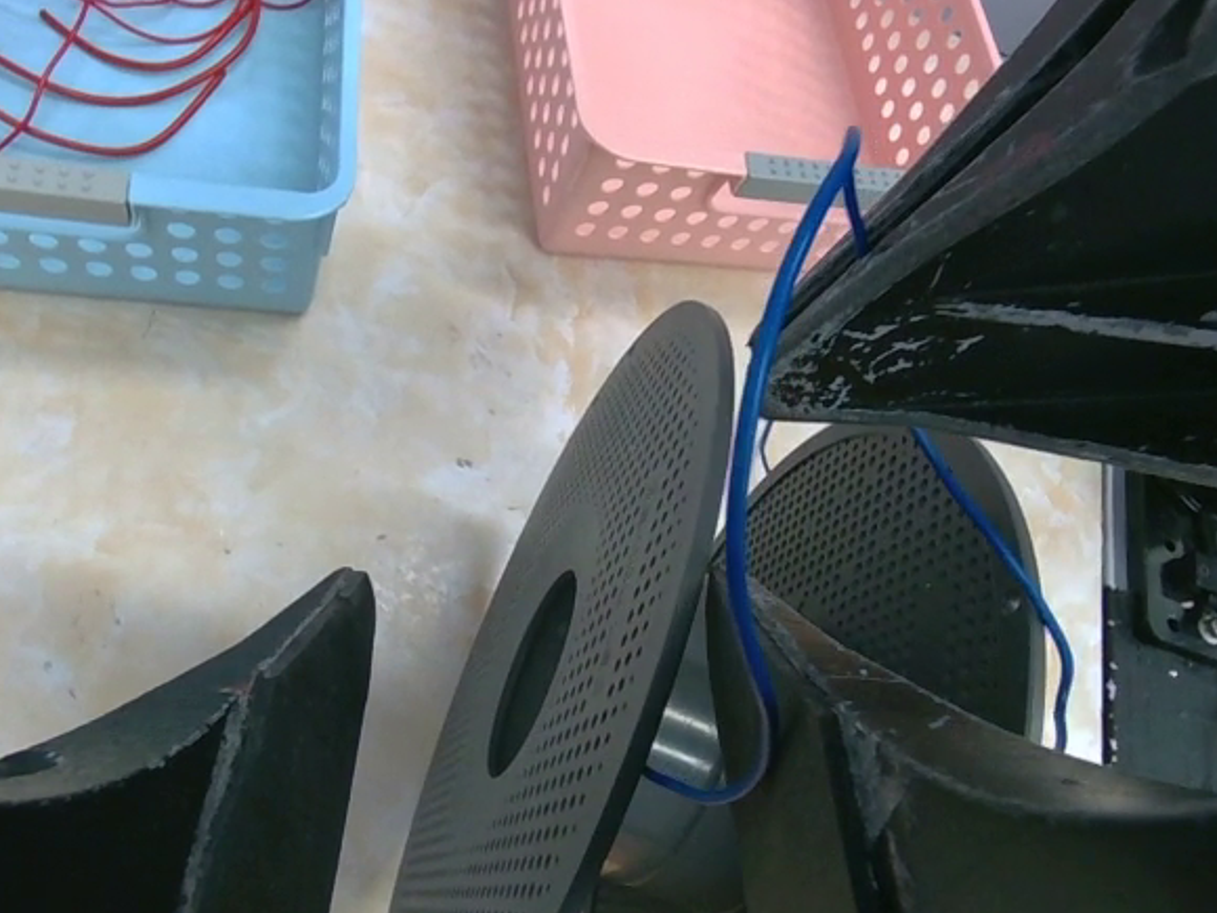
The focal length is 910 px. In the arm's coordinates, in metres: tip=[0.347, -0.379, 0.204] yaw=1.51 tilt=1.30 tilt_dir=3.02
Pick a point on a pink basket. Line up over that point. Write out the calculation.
Pink basket: at (689, 70)
Where the gripper would land: (417, 747)
Offset right in the picture ≈ 0.117 m
Offset up in the picture ≈ 0.338 m
Picture right, in the arm's axes = (cos(yaw), sin(yaw)) = (cos(1.51), sin(1.51)) = (0.061, 0.998)
Picture up, in the arm's axes = (-sin(yaw), cos(yaw)) = (-0.998, 0.061)
Move = offset right × picture right + offset up × picture up = 0.117 × (0.061, 0.998) + 0.338 × (-0.998, 0.061) = (-0.330, 0.137) m
New position = tip + move = (0.347, -0.379) + (-0.330, 0.137) = (0.017, -0.242) m
Length of the move = √((-0.330)² + 0.137²) = 0.357 m
Lined up to begin with (within 0.02 m)? 0.357 ≥ 0.02, so no
